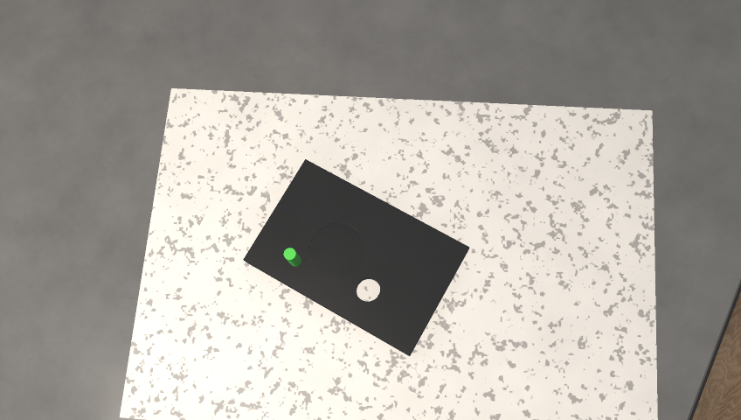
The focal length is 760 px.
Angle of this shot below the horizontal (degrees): 74°
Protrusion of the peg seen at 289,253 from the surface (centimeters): 3.1 centimeters
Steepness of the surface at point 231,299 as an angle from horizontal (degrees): 0°
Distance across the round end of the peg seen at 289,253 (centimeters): 1.1 centimeters
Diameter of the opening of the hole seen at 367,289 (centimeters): 2.2 centimeters
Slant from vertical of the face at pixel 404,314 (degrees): 90°
